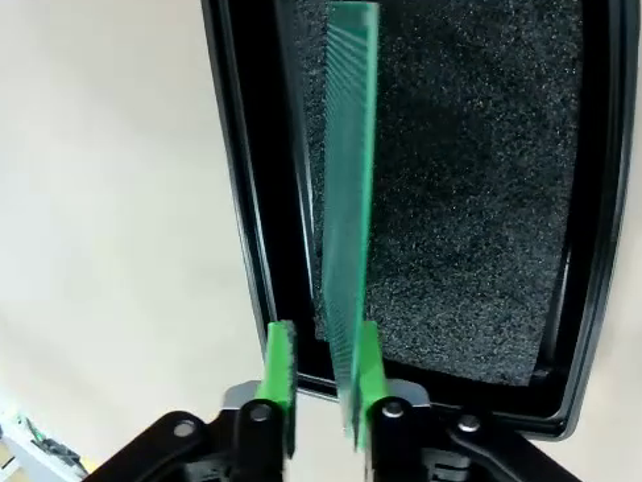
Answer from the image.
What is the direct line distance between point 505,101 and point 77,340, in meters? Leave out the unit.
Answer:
0.361
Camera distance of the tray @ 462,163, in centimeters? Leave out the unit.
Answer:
15.8
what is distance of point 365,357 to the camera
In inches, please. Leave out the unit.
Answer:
4.9
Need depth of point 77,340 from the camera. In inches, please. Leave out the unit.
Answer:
13.9
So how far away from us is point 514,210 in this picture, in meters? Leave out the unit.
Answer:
0.156
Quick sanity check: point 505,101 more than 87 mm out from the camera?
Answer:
Yes
